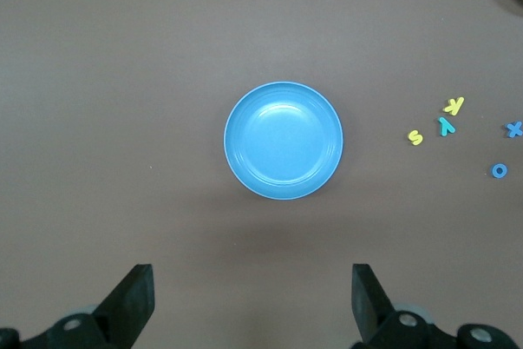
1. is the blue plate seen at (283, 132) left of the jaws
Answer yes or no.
No
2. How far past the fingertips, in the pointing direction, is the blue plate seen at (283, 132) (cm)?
The blue plate seen at (283, 132): 41.0 centimeters.
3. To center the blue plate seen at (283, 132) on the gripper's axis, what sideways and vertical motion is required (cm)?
Move the gripper 2.3 centimeters right and 4.7 centimeters up.
